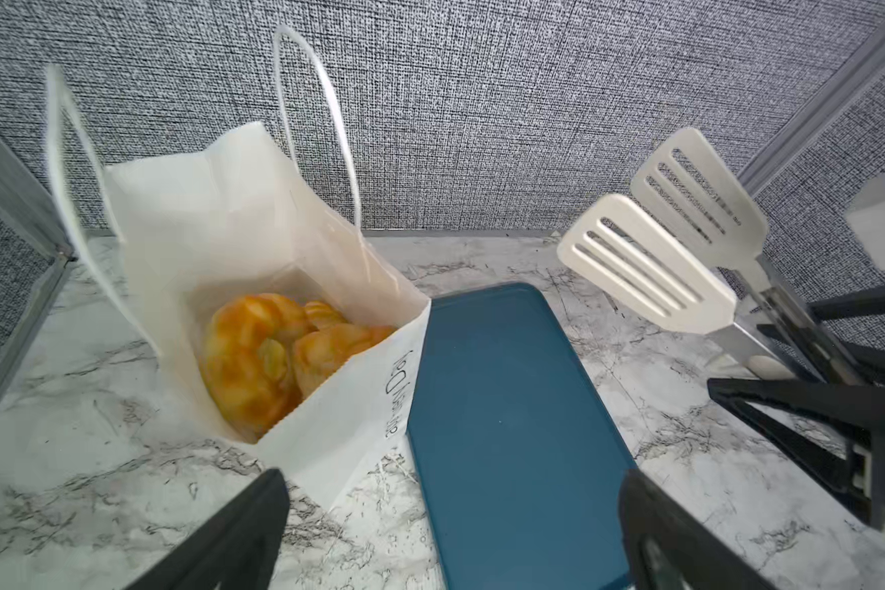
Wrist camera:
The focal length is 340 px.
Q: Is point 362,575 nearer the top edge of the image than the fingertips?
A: No.
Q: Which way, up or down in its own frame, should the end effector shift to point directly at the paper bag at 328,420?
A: For pointing at the paper bag at 328,420, the required vertical shift in the tool frame is down.
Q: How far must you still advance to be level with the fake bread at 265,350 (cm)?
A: Close to 15.1 cm.
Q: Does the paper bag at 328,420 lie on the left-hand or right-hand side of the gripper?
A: Should be left.
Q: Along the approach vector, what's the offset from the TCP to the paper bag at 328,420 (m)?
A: Something like 0.083 m.
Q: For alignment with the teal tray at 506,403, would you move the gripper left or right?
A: The answer is right.
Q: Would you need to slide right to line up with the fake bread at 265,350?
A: No.
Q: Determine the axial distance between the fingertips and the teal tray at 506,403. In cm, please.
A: 28.1 cm from the fingertips.
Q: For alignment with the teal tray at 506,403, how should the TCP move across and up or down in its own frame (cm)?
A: Aligning the claw with the teal tray at 506,403 in the gripper frame takes 8.0 cm right and 23.8 cm down.
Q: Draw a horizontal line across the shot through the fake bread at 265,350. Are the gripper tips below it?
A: Yes.
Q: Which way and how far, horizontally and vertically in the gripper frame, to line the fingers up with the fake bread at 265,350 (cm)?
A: Move the gripper 13.7 cm left and 6.3 cm down.
